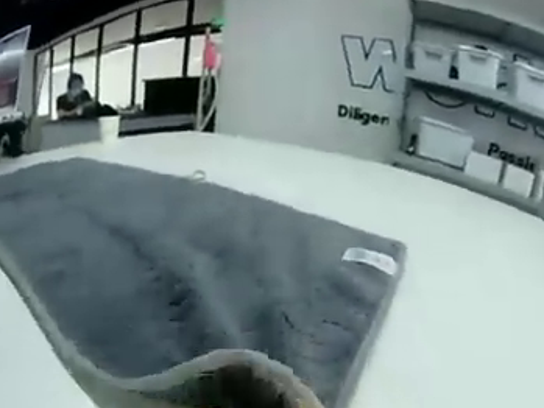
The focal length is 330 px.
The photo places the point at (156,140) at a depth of 40.2 inches.
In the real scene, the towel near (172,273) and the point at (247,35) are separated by 119.6 inches, point to point.
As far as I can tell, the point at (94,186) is 17.8 inches from the camera.
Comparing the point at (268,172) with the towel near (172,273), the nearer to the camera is the towel near (172,273).
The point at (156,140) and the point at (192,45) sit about 134.2 inches from each other.
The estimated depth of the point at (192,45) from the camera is 150.3 inches.
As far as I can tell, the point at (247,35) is 109.7 inches from the camera.
